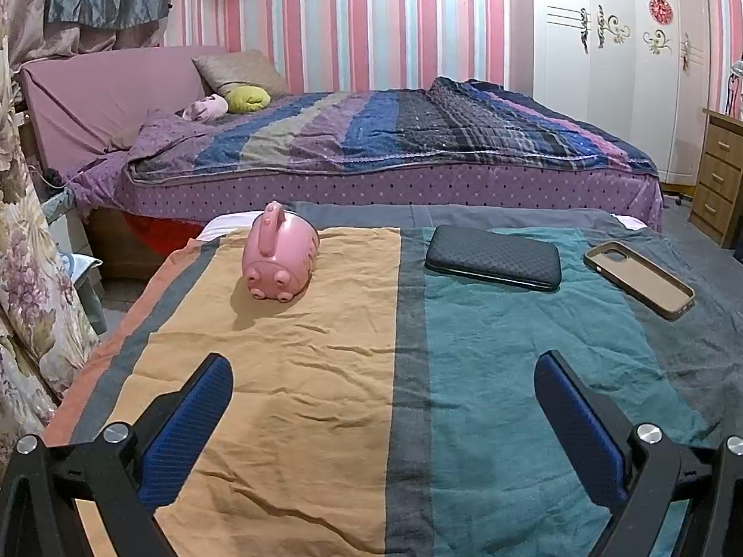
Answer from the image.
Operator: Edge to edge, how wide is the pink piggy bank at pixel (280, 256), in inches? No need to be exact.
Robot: about 3 inches
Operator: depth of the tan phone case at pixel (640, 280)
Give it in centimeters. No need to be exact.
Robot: about 36 centimeters
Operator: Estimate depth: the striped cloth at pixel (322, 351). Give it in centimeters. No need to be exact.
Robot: about 30 centimeters
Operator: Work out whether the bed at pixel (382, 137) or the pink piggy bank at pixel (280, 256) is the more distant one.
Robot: the bed
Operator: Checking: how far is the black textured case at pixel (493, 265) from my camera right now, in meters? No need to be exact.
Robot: about 0.39 meters
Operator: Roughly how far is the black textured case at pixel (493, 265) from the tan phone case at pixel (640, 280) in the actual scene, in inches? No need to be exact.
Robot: about 7 inches
